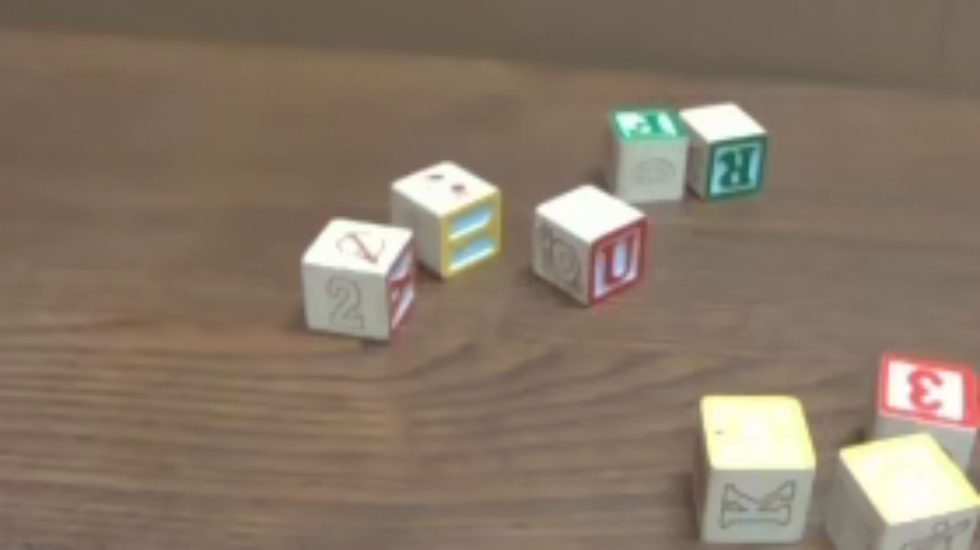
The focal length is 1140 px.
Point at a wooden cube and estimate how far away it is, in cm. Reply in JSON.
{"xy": [904, 499], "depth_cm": 30.6}
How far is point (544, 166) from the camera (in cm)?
52.1
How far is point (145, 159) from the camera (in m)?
0.502
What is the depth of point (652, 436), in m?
0.367
